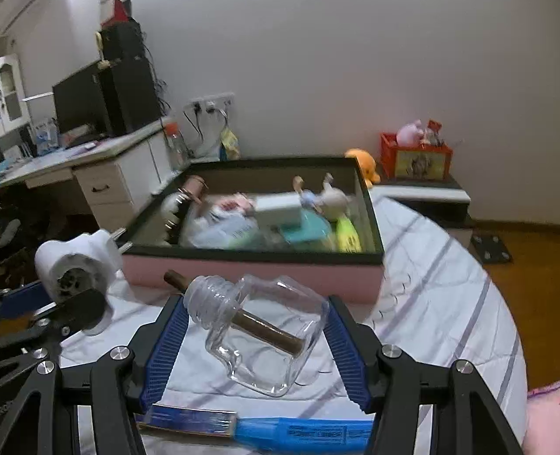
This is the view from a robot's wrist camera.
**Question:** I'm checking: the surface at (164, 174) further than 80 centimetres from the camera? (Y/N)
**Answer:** Y

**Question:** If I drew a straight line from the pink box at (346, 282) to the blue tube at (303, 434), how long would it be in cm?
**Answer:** 13.0

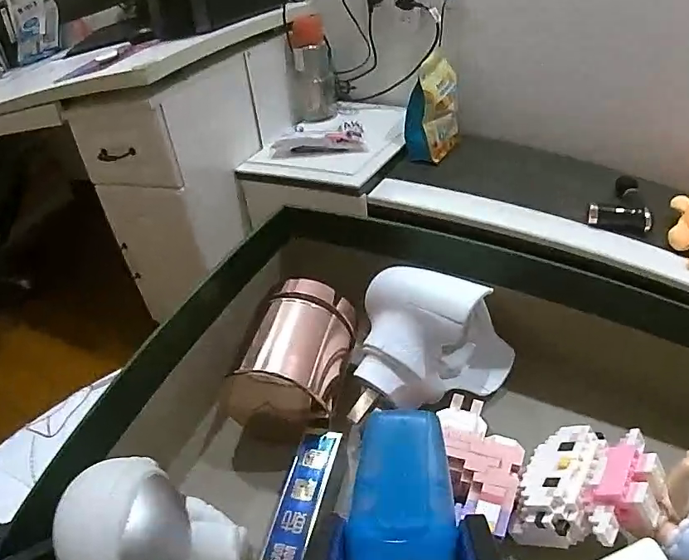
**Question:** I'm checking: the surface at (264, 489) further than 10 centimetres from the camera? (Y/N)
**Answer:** Y

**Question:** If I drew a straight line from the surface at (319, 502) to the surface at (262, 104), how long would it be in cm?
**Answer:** 104.5

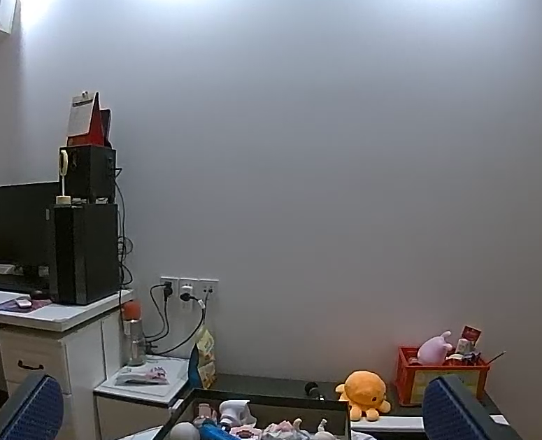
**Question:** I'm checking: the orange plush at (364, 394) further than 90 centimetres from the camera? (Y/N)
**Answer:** Y

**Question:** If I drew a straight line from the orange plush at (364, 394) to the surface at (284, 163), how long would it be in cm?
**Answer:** 88.5

